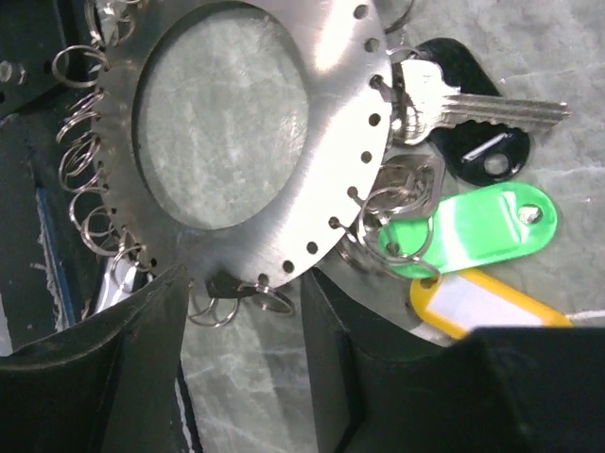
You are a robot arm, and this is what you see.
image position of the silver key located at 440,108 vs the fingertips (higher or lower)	Higher.
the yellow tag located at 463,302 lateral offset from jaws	Right 0.067 m.
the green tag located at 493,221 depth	0.118 m.
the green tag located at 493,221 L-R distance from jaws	Right 0.073 m.
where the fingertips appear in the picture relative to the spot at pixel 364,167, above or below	Below.
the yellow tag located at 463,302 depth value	0.123 m.
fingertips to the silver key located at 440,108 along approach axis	0.028 m.
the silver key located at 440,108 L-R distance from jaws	Right 0.062 m.
